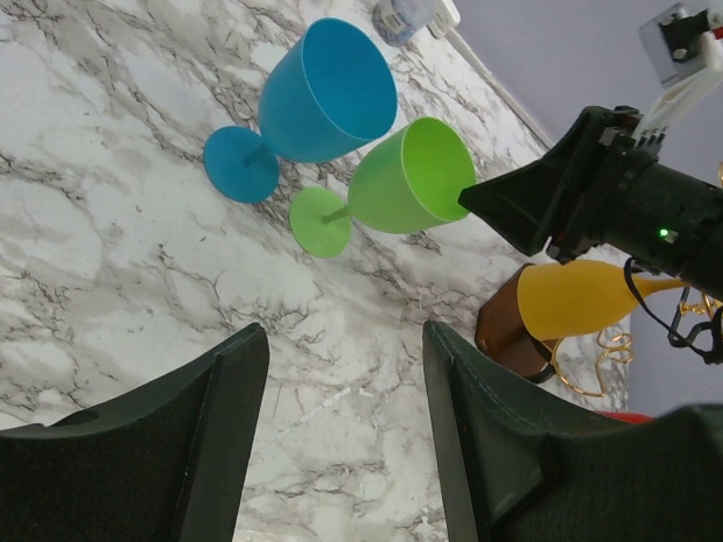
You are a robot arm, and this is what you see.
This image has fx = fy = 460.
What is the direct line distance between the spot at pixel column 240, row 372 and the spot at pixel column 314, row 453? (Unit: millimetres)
339 mm
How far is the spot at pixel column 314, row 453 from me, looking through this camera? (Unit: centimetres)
42.4 cm
